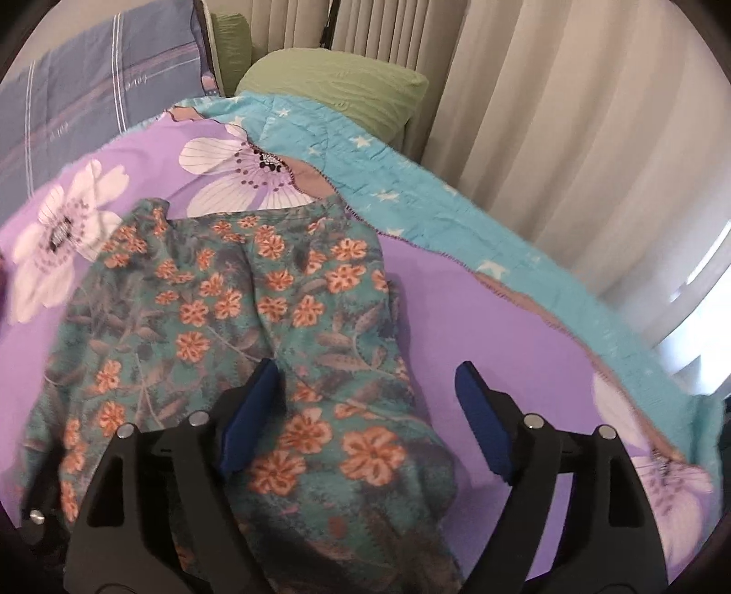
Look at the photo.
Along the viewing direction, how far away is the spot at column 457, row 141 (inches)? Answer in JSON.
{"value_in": 21.5}

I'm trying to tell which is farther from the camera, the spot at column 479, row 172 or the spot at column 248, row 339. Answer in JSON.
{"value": "spot at column 479, row 172"}

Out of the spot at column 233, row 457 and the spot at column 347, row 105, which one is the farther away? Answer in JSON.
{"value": "spot at column 347, row 105"}

